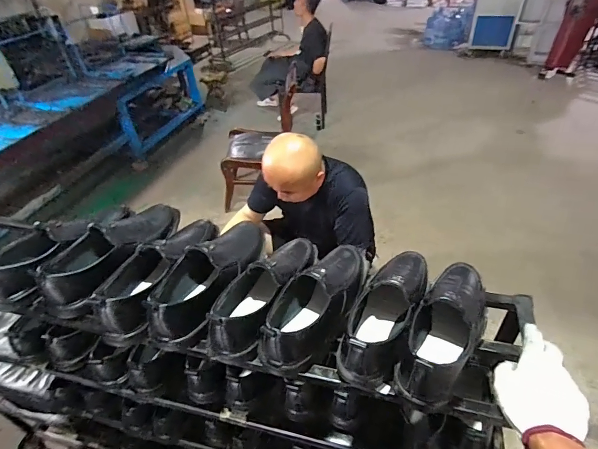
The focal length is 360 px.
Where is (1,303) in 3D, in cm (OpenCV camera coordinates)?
(-53.3, 14.1, 67.4)

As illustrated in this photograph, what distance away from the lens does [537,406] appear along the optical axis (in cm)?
44.6

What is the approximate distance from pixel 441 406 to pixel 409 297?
153 millimetres

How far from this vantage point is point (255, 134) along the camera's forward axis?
2.543 m

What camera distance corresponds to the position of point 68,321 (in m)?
0.663

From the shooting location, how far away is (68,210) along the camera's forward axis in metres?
2.488

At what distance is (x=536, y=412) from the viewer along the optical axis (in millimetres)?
442

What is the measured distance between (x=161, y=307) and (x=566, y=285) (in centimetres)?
245.3

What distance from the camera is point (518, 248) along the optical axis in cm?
235.8

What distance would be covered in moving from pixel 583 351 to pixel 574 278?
42.4 cm

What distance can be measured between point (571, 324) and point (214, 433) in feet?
7.367

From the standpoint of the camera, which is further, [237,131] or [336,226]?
[237,131]

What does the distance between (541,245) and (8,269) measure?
2639mm

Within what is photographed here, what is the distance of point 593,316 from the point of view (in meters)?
1.985

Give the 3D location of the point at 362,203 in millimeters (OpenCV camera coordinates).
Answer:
(230, -78, 1268)

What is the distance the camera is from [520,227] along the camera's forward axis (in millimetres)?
2354

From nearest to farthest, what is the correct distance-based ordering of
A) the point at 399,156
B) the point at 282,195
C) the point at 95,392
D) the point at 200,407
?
1. the point at 200,407
2. the point at 95,392
3. the point at 282,195
4. the point at 399,156

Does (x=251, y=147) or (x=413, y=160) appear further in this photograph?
(x=413, y=160)

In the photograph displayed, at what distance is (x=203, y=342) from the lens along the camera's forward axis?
580 millimetres

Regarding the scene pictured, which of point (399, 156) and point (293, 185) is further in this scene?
point (399, 156)

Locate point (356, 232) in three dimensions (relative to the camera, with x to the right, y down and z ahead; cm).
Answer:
(20.5, 2.6, 125.1)

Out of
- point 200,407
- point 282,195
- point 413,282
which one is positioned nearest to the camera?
point 413,282

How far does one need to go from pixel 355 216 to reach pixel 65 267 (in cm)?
85.0
